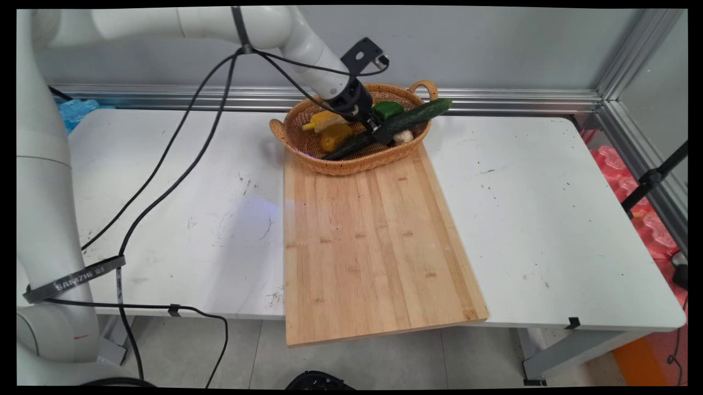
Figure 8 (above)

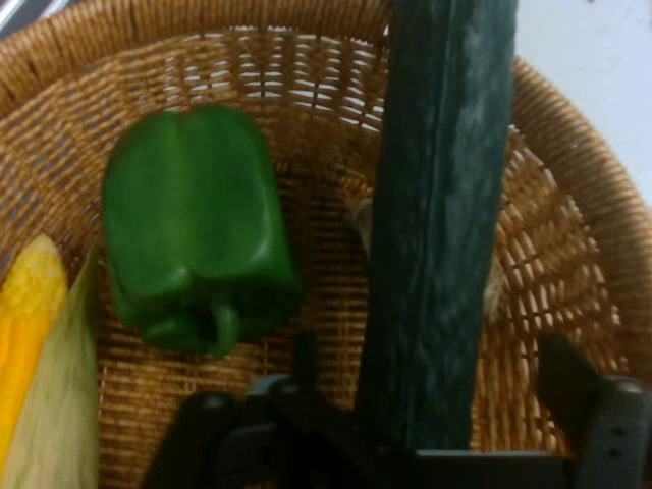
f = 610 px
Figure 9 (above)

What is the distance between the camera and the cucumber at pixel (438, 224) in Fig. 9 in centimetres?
16.9 centimetres
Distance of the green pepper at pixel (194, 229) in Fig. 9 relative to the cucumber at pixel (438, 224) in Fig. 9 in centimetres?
8.5 centimetres
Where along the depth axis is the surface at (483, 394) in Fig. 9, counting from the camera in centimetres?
24.9 centimetres
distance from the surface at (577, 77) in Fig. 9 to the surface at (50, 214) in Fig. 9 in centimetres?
25.6 centimetres
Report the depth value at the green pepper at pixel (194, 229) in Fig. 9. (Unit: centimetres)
20.8 centimetres
